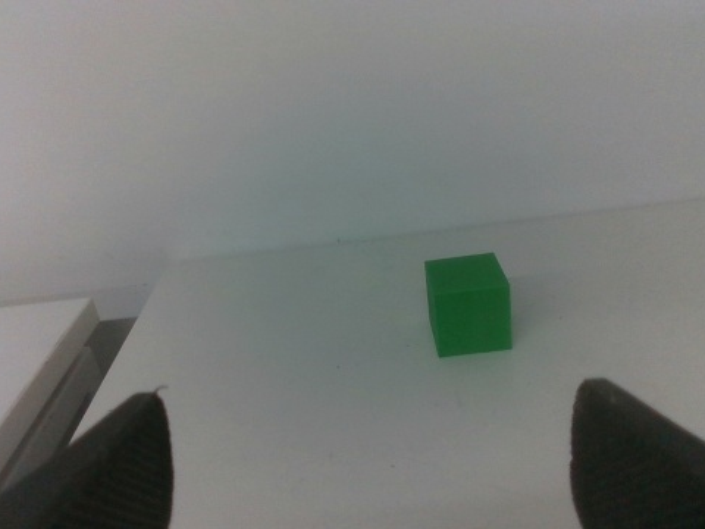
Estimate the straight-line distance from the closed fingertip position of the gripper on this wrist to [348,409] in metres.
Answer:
0.311

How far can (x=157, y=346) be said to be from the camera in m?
0.530

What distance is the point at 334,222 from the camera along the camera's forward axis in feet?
2.160

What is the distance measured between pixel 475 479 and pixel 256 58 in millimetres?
405

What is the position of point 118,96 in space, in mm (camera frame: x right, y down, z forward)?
(-211, -152, 604)

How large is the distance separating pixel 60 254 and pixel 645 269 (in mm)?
550

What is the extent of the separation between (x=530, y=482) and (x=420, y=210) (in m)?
0.346

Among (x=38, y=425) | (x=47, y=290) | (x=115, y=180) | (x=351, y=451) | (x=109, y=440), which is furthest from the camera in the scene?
(x=47, y=290)

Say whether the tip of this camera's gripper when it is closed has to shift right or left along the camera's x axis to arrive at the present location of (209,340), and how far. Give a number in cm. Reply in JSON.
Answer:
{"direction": "left", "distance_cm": 11.7}

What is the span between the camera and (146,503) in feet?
0.343

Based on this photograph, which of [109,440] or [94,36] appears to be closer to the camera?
[109,440]

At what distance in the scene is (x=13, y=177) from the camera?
0.641 m

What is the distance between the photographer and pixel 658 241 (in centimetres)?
56.7

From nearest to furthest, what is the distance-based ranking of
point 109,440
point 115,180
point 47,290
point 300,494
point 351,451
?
1. point 109,440
2. point 300,494
3. point 351,451
4. point 115,180
5. point 47,290

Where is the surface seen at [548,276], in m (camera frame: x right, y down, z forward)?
(0.159, 0.010, 0.540)

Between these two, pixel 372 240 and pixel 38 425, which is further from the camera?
pixel 372 240

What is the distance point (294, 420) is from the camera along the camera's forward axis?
42.0 centimetres

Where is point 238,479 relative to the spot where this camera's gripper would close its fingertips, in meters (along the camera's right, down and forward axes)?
(-0.069, 0.094, 0.262)

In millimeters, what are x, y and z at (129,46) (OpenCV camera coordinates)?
(-194, -190, 584)

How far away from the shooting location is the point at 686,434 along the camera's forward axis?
0.095m

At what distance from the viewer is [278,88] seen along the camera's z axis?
1.962ft

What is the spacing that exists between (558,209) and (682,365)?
257 millimetres

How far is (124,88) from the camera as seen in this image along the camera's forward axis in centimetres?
60.0

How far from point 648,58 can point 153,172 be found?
0.460 metres

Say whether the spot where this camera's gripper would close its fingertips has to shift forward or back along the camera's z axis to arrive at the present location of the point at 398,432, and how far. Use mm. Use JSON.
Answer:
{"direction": "forward", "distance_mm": 279}

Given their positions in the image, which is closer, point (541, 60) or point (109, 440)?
point (109, 440)

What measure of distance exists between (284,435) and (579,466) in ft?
1.029
